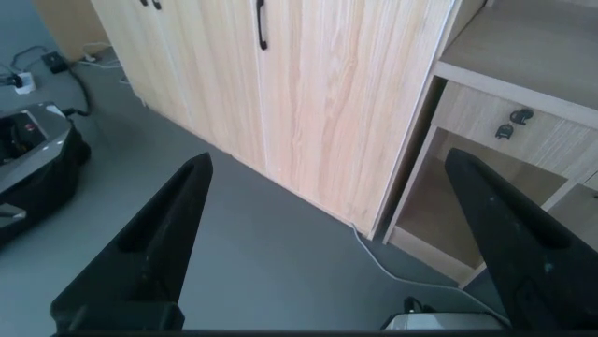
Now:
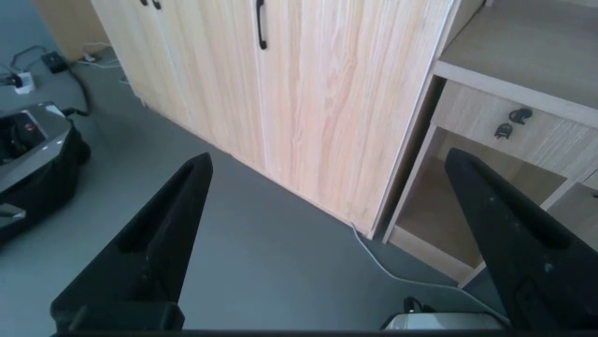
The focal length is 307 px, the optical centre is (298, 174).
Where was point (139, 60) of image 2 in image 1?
[139, 60]
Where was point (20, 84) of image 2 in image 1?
[20, 84]
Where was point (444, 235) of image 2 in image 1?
[444, 236]
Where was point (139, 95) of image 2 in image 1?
[139, 95]
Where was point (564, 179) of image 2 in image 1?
[565, 180]
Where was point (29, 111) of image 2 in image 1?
[29, 112]
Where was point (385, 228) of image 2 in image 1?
[385, 229]
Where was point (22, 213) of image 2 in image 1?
[23, 214]
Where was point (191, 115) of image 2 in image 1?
[191, 115]
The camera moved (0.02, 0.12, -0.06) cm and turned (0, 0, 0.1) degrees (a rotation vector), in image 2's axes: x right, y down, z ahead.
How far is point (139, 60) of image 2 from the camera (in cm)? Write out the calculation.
In image 1: (139, 60)
Lens distortion: small
Corrected for the turn = (139, 60) rotated by (0, 0, -0.1) degrees = (139, 60)
Disparity in x = 139 - 139 = 0 px, too small to triangulate
Estimated depth: about 110.2 cm
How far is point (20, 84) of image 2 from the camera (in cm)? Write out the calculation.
In image 1: (20, 84)
Lens distortion: small
Corrected for the turn = (20, 84) rotated by (0, 0, -0.1) degrees = (20, 84)
Disparity in x = 20 - 20 = 0 px, too small to triangulate
Estimated depth: about 135.9 cm
